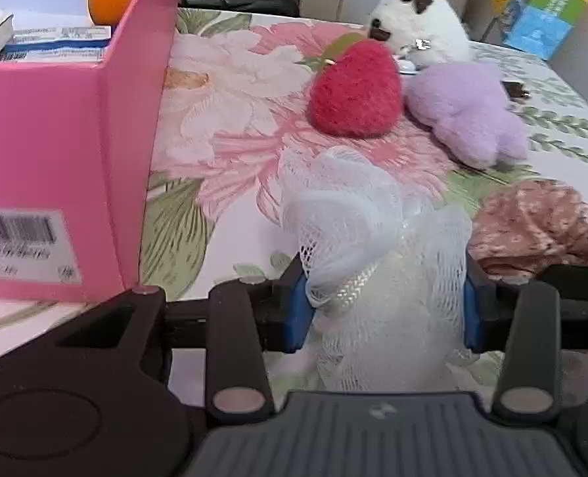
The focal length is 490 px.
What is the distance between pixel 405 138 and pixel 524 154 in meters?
0.080

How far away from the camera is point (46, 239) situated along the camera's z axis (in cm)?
15.9

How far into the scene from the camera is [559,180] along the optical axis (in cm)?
30.3

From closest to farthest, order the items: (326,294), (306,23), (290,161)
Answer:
(326,294)
(290,161)
(306,23)

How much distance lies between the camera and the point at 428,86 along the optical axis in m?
0.312

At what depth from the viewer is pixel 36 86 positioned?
0.115m

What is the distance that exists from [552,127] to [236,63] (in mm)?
261

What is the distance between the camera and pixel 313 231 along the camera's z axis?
0.434 feet

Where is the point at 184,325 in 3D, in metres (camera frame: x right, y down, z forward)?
(-0.023, 0.018, 0.100)

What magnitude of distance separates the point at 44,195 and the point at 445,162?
0.787ft

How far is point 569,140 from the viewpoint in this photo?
34.8 centimetres

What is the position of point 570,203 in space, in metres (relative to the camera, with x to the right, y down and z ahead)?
(0.114, -0.012, 0.181)

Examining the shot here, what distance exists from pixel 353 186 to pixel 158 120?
186 mm

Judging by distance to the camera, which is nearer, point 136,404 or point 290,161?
point 136,404

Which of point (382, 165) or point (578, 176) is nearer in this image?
point (382, 165)

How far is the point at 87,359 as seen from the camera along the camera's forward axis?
7.6 centimetres

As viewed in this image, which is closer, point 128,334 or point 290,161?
point 128,334

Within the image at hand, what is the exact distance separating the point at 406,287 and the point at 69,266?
4.77 inches

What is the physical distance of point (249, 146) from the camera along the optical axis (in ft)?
0.926

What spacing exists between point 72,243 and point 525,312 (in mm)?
143

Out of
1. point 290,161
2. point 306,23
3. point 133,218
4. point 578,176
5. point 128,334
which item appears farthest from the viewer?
point 306,23

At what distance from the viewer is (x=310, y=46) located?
386 millimetres

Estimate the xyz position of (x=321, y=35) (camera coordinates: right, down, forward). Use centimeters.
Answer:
(2.1, -17.8, 40.6)
